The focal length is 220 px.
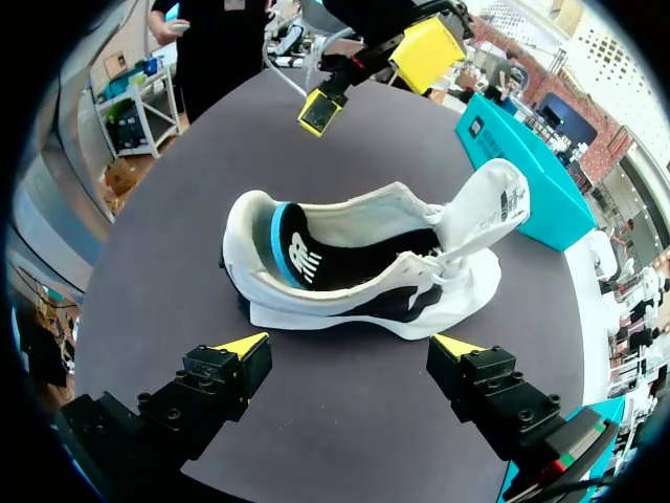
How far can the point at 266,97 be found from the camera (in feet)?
1.33

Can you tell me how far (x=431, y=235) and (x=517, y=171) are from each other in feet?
0.29

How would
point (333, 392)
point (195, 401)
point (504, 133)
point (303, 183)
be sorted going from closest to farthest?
point (195, 401) → point (333, 392) → point (303, 183) → point (504, 133)

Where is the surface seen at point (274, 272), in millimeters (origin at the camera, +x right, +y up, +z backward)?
(-48, -10, -134)

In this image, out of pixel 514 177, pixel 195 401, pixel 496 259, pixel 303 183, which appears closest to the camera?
pixel 195 401

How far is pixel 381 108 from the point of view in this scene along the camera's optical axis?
471mm

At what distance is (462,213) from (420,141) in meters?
0.35

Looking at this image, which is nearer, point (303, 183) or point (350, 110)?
point (303, 183)

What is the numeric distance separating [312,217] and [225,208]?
0.16 metres

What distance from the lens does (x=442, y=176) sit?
14.50 inches

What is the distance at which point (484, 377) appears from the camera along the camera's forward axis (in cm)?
6.0

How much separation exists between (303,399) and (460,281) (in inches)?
6.84

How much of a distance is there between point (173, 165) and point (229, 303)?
279mm

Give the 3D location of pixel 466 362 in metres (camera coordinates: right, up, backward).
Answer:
(0.043, -0.039, -0.067)

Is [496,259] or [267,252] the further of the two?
[496,259]

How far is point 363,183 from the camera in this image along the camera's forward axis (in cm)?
31.0

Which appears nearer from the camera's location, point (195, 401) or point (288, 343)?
point (195, 401)

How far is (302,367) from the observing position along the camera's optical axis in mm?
183

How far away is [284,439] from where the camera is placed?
0.473 ft

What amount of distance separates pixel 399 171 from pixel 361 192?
95mm

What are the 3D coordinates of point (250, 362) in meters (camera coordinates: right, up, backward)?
(-0.043, -0.045, -0.080)

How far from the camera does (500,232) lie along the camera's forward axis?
0.334ft

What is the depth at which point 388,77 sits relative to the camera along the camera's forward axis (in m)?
1.24
